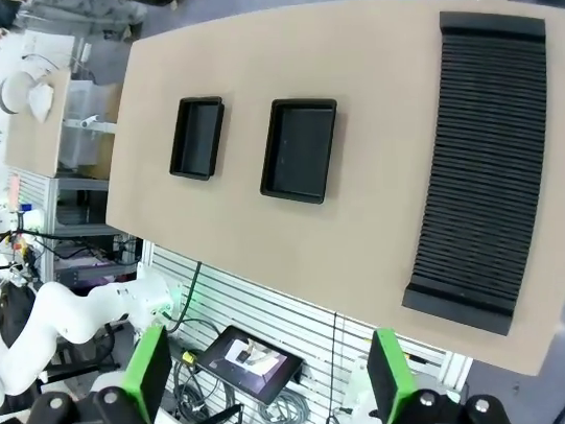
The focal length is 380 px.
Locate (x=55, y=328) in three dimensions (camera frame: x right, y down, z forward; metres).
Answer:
(-0.597, 0.303, 0.825)

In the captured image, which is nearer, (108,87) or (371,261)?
(371,261)

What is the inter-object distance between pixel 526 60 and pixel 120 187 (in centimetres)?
107.4

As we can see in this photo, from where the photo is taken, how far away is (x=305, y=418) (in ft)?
2.808

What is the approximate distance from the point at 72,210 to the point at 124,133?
177.4 cm

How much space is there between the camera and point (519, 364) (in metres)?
0.483

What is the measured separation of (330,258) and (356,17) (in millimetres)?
465

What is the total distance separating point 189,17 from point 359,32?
1.956m

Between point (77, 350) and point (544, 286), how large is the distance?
10.415ft

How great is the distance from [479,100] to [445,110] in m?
0.060

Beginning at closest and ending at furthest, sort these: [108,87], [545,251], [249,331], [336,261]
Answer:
[545,251], [336,261], [249,331], [108,87]

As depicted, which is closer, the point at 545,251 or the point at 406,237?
the point at 545,251

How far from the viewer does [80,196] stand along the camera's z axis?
2520mm

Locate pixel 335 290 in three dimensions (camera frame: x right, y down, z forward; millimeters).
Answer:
(99, 144, 673)

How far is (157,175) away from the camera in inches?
37.82

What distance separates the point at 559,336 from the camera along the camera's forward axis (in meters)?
1.109

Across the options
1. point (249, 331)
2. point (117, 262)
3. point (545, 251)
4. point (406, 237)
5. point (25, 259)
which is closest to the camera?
point (545, 251)

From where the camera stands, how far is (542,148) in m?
0.459

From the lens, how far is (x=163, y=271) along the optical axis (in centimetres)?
115.3

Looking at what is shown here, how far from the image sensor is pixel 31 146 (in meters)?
1.882

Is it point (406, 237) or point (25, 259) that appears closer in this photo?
point (406, 237)

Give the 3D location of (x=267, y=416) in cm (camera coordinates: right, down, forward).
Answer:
(-3.5, 54.8, 90.0)

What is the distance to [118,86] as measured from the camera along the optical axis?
7.036ft
